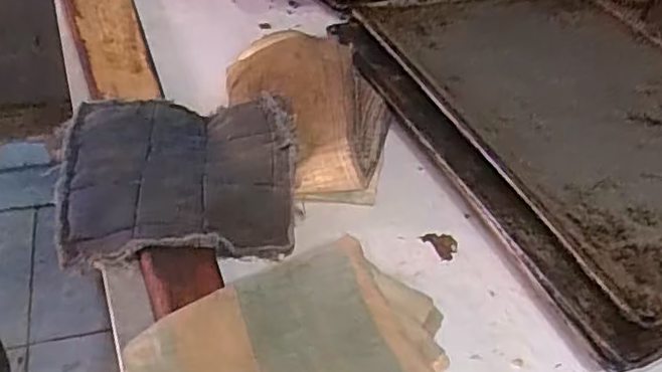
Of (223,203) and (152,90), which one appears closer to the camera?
(223,203)

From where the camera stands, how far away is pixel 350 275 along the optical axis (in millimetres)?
437

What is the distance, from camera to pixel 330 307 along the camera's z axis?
419 millimetres

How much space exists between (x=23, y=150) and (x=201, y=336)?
1.17 meters

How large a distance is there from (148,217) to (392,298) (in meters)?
0.18

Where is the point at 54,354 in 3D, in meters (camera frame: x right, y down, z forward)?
(-0.553, 0.337, 1.281)

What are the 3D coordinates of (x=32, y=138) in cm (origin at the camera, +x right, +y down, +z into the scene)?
(-63.8, -10.2, 136.9)

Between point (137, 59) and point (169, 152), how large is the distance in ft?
0.52

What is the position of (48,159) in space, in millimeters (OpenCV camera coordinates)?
(-619, -58, 1403)

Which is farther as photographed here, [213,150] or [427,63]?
[427,63]

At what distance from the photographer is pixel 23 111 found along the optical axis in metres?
1.36

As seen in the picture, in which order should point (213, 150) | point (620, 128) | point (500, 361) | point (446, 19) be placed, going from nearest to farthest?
point (500, 361) < point (213, 150) < point (620, 128) < point (446, 19)

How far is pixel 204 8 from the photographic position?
30.18 inches

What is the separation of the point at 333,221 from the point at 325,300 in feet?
0.36

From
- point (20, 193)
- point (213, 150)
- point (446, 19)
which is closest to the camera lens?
point (213, 150)

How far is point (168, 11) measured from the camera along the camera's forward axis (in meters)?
0.77

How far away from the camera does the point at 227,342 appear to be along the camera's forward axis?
39.1 cm

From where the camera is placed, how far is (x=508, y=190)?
1.719 ft

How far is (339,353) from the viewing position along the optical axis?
39.7 cm

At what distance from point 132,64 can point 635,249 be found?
478mm

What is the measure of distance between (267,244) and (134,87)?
0.702 feet

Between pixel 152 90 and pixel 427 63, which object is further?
pixel 427 63

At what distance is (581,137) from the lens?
0.59 meters
